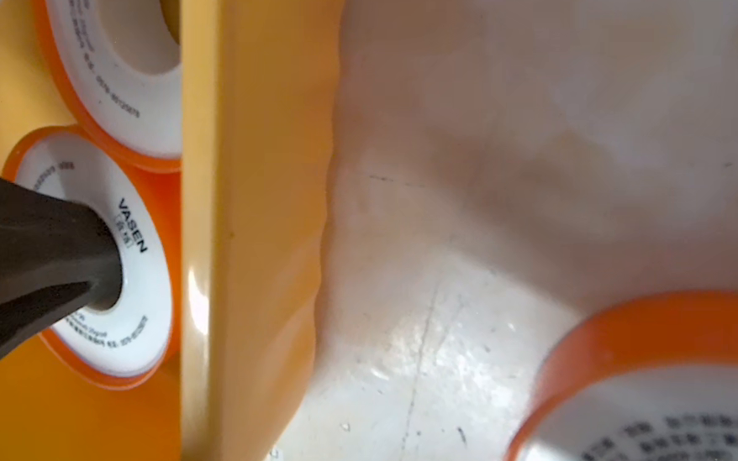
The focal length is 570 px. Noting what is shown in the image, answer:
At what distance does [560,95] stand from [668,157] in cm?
2.0

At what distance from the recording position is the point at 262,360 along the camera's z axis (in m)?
0.109

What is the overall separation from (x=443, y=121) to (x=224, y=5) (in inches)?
2.50

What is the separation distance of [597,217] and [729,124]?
24mm

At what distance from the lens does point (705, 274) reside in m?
0.116

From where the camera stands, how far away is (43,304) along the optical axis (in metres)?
0.136

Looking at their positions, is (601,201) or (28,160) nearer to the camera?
(601,201)

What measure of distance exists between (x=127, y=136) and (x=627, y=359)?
111 millimetres

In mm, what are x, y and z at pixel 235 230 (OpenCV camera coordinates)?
(-21, 0, 86)

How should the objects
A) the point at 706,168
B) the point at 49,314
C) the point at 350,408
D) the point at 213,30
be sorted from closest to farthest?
1. the point at 213,30
2. the point at 706,168
3. the point at 49,314
4. the point at 350,408

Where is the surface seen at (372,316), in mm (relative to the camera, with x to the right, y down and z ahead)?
(-1, 19, 146)

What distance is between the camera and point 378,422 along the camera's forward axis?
155mm

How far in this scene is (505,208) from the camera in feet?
0.413

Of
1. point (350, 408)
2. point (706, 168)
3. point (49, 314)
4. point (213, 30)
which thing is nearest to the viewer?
point (213, 30)

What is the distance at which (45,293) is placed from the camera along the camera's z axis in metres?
0.136

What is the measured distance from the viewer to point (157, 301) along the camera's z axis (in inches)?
5.62

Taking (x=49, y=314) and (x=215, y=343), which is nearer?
(x=215, y=343)

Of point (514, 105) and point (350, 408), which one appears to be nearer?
point (514, 105)

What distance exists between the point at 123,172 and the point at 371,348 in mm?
76

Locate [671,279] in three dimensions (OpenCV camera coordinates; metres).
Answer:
(0.053, 0.008, 0.118)

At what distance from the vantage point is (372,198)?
13.7 centimetres

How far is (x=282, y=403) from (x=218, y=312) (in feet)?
0.157

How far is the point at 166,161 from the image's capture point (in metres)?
0.128
